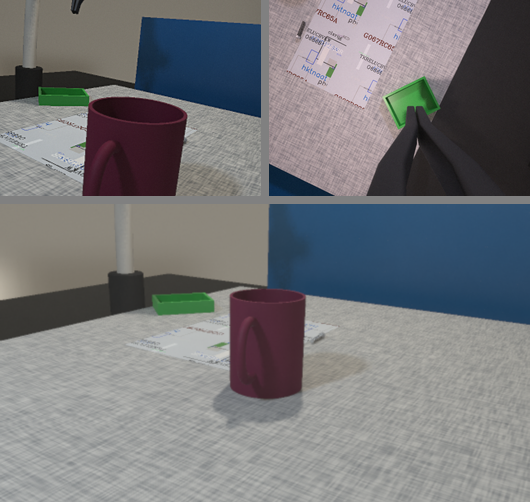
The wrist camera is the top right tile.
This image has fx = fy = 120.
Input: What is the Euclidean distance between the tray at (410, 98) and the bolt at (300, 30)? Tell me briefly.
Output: Close to 31.0 cm.
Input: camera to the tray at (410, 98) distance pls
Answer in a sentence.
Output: Its depth is about 29.4 cm.
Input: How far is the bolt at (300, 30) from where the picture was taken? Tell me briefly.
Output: Depth: 29.0 cm.
